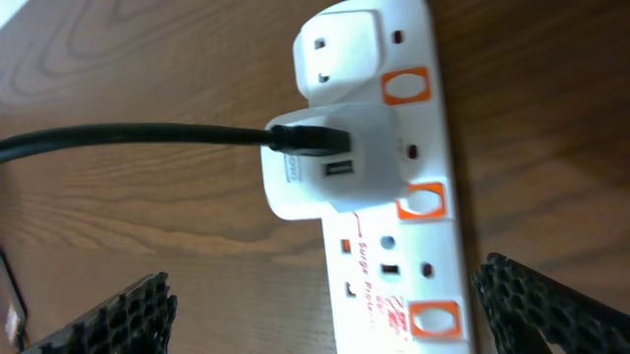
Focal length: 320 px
Question: What lateral offset do the fingertips have to make up to be aligned with the white adapter at (379, 197)?
[A] right 26mm [B] left 26mm
Answer: A

Question: I want to know how far the white adapter at (379, 197) is from the camera.
[A] 125mm [B] 237mm
Answer: A

